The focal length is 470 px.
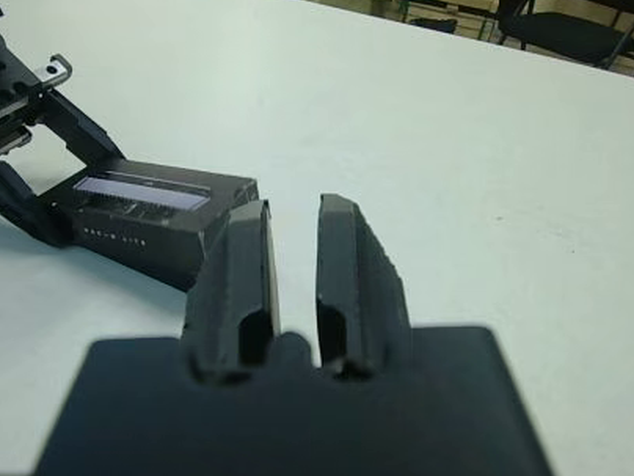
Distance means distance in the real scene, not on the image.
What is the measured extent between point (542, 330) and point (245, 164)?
218mm

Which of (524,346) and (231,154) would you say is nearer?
(524,346)

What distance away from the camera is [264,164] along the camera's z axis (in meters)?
0.34

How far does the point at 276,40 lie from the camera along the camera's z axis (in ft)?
1.94

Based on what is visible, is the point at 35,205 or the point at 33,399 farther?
the point at 35,205

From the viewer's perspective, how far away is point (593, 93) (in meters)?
0.57

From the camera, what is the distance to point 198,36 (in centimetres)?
56.1

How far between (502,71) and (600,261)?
1.223 ft

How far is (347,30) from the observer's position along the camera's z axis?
25.91 inches

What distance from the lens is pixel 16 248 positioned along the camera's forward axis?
0.807 feet

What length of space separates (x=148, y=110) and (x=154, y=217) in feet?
0.65

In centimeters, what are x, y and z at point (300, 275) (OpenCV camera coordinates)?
(-0.9, 2.1, 25.6)

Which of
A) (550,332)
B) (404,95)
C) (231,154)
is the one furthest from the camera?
(404,95)

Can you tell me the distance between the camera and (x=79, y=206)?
24.3 centimetres

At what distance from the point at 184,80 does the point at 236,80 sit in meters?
0.05

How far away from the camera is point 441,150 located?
39.5 centimetres

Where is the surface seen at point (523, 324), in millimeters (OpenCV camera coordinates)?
(108, 45, 249)

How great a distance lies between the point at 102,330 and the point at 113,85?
0.29 meters

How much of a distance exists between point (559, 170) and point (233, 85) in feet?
1.00

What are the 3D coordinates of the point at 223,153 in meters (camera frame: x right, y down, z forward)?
(-0.071, -0.064, 0.349)

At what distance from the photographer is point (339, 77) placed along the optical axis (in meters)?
0.51

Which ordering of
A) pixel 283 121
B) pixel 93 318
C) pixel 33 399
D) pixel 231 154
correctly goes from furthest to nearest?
pixel 283 121 → pixel 231 154 → pixel 93 318 → pixel 33 399

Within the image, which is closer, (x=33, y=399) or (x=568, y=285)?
(x=33, y=399)
